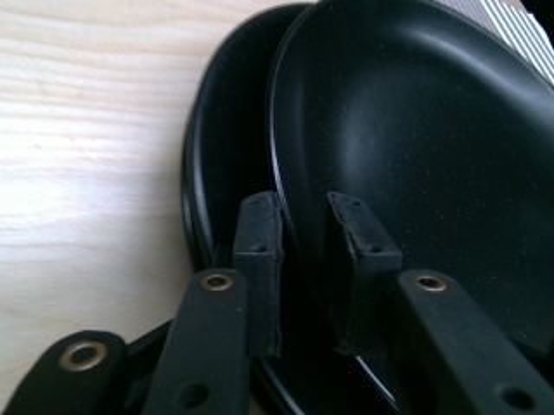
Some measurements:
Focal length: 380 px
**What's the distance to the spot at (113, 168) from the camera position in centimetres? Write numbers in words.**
Thirteen centimetres

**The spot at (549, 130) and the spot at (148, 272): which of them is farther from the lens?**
The spot at (549, 130)

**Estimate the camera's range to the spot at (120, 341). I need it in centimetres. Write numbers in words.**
Six centimetres

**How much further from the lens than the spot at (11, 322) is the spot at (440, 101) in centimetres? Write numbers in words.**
Nine centimetres

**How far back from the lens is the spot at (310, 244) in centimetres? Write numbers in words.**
Ten centimetres

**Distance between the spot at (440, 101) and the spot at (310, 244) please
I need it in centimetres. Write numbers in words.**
Thirteen centimetres

